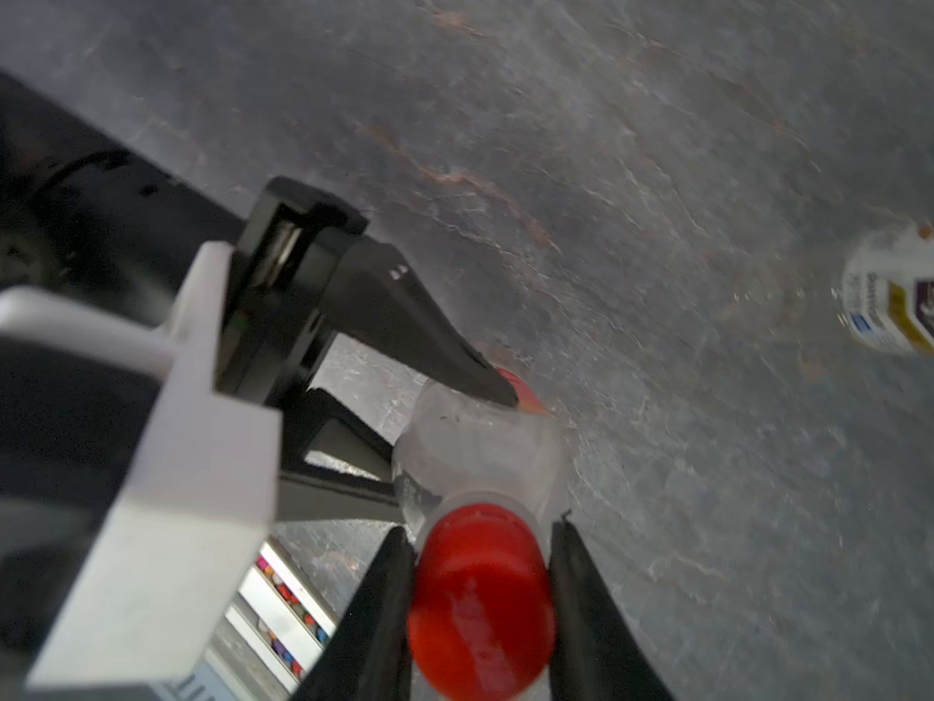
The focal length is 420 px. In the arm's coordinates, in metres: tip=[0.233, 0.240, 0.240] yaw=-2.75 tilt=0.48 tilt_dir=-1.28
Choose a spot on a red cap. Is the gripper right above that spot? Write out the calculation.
Red cap: pixel (477, 598)
Spot straight below the gripper: (460, 389)
Gap right in the picture ≈ -0.002 m
Gap up in the picture ≈ 0.004 m
Picture right, in the arm's axes = (cos(yaw), sin(yaw)) = (cos(-2.75), sin(-2.75)) = (-0.924, -0.382)
Picture up, in the arm's axes = (-sin(yaw), cos(yaw)) = (0.382, -0.924)
Move = gap right × picture right + gap up × picture up = -0.002 × (-0.924, -0.382) + 0.004 × (0.382, -0.924) = (0.003, -0.003) m
Target = tip + move = (0.233, 0.240) + (0.003, -0.003) = (0.236, 0.237) m
Length of the move = √(0.003² + (-0.003)²) = 0.004 m
Lined up (within 0.02 m)? 0.004 < 0.02, so yes
